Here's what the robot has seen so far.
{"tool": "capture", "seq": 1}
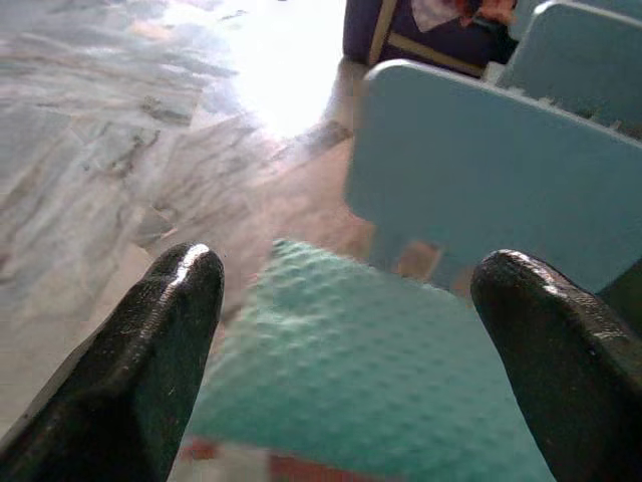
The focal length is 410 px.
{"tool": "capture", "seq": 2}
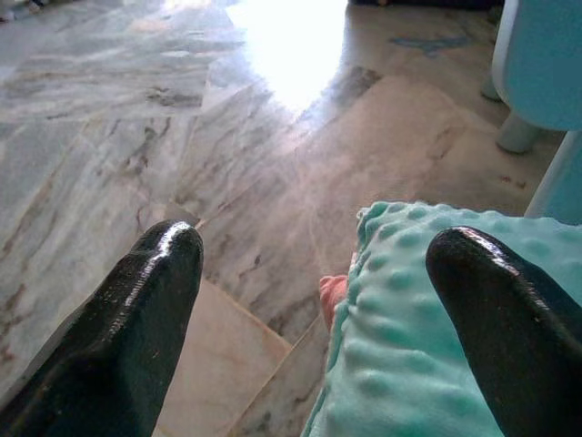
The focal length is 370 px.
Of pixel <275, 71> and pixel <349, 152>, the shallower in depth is pixel <349, 152>.
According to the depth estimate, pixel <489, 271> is 0.078 meters from the camera.
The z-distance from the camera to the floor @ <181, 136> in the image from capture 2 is 1.012 meters.
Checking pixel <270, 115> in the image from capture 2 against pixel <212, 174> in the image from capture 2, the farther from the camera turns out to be pixel <270, 115> in the image from capture 2.
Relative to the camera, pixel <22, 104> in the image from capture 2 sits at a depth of 1.147 meters.
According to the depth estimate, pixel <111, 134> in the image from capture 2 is 1.026 meters from the camera.
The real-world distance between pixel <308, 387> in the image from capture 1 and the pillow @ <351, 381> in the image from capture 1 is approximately 0.040 meters.
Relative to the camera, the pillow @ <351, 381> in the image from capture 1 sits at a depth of 0.374 meters.
